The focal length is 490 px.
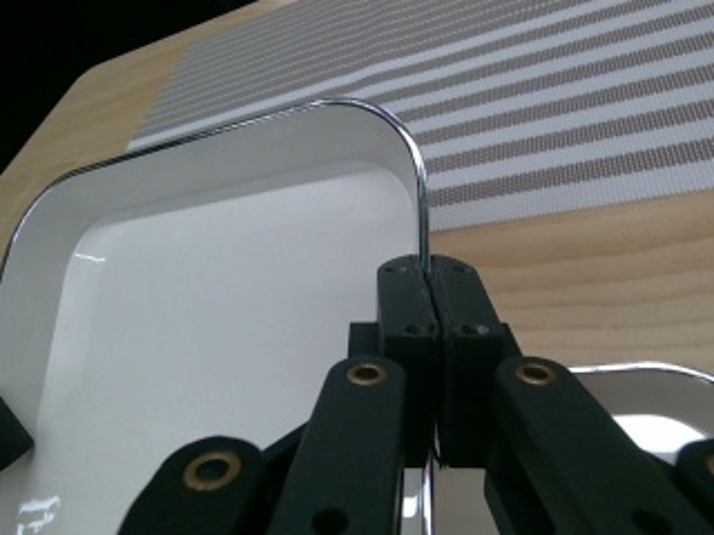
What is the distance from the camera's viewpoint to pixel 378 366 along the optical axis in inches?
2.80

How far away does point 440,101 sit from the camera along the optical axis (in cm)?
27.1

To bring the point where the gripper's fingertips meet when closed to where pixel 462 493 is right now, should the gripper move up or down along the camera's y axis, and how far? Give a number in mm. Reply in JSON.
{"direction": "down", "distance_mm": 60}

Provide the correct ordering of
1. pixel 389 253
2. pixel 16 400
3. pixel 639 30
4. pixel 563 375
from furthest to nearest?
pixel 639 30 → pixel 16 400 → pixel 389 253 → pixel 563 375

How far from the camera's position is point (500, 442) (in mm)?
71

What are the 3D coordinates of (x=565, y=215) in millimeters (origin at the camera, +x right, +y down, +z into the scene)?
(85, -21, 193)

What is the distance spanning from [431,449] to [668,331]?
114mm

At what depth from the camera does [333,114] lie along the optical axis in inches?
5.92

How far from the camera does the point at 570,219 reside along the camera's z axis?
0.191 meters

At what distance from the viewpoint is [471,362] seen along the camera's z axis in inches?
2.91

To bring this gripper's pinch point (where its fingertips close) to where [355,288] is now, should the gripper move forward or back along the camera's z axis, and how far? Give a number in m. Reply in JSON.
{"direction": "forward", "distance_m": 0.035}

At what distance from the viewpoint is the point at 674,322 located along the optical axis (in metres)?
0.152

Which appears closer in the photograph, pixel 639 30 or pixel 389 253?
pixel 389 253

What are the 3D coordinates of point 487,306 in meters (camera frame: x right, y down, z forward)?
(0.023, 0.007, 0.082)

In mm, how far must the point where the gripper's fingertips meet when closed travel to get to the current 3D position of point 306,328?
49

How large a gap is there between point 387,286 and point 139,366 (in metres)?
0.120

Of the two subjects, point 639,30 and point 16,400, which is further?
point 639,30

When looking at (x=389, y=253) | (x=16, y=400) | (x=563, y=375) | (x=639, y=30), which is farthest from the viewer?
(x=639, y=30)

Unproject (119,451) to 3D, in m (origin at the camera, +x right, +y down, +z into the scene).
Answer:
(-0.076, 0.059, 0.159)

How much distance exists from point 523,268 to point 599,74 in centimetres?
11.7

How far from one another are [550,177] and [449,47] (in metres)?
0.137

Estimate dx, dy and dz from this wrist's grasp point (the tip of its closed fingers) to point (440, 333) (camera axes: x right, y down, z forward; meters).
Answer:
(-0.001, 0.004, -0.034)

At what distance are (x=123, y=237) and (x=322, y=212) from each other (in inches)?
3.46

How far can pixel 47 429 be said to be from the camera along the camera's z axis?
0.175 m

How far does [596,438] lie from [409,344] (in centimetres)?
3.0

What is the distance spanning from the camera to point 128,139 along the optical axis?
1.399 ft

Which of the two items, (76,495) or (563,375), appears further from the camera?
(76,495)
